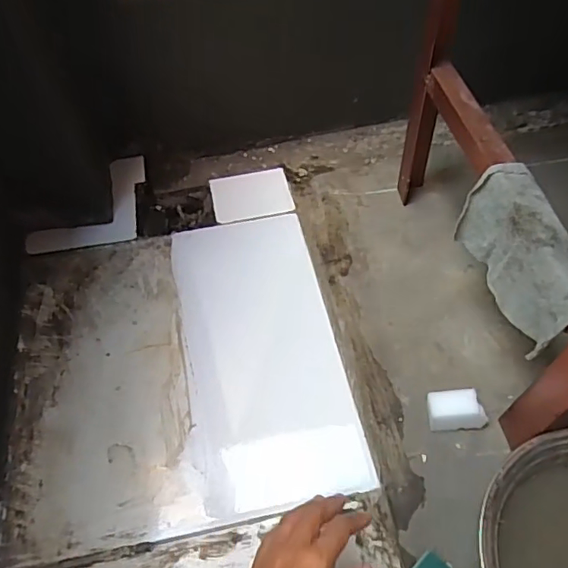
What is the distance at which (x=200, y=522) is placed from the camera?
0.522 metres

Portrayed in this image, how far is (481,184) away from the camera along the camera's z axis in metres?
0.497

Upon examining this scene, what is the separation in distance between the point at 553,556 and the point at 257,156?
0.661 metres

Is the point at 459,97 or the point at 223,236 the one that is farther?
the point at 223,236

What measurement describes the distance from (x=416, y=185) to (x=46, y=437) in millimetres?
580

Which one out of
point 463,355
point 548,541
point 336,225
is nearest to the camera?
point 548,541

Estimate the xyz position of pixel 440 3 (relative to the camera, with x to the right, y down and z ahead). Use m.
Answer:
(0.161, -0.288, 0.526)

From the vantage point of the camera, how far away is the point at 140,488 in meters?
0.534

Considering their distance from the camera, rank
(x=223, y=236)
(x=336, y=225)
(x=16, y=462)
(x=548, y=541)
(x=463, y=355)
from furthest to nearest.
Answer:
(x=223, y=236), (x=336, y=225), (x=463, y=355), (x=16, y=462), (x=548, y=541)

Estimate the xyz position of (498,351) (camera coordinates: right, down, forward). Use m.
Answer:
(0.257, 0.081, 0.614)

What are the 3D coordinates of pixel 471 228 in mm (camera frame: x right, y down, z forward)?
(193, -57, 527)

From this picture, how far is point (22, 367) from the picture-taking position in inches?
24.00

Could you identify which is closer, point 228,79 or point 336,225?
point 336,225

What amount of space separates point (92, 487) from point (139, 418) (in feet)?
0.270

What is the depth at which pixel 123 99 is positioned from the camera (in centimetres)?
76.3

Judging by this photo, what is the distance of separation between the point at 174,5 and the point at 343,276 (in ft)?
1.568

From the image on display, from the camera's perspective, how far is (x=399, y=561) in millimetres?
492

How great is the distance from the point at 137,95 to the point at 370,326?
0.493 metres

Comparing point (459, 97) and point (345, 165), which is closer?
point (459, 97)

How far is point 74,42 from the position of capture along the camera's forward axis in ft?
2.260

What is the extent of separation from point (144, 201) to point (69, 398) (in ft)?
1.079

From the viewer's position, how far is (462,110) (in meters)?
0.538

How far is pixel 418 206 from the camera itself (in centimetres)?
74.6
